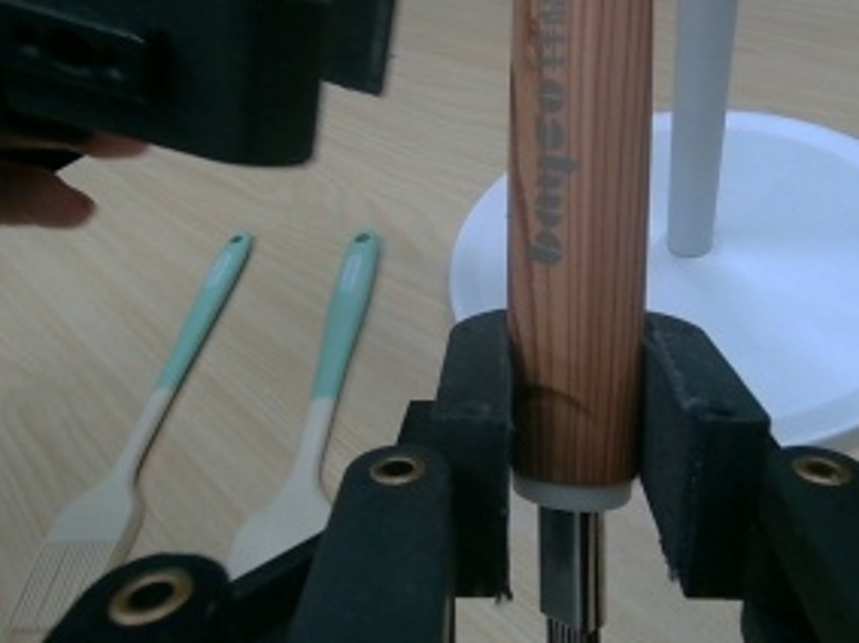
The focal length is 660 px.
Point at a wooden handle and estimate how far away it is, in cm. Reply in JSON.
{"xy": [584, 16], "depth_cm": 7.8}
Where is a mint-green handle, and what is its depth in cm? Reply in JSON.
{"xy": [223, 274], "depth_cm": 32.6}
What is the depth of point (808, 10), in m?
0.428
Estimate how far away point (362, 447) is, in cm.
25.0
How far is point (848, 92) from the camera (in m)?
0.357
